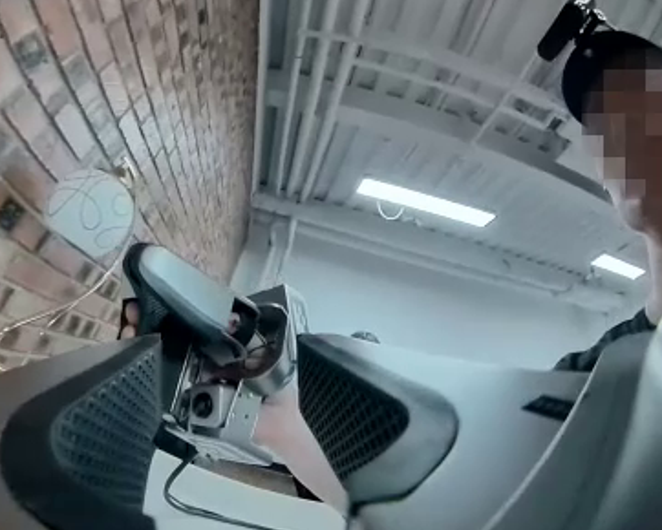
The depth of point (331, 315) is 3.415 metres.
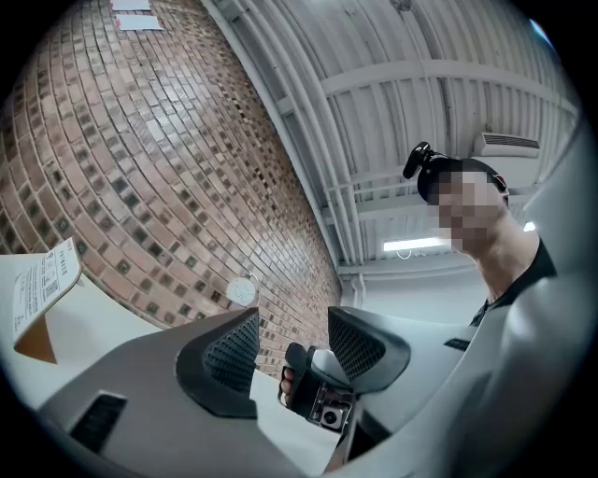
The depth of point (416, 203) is 1.697 metres.
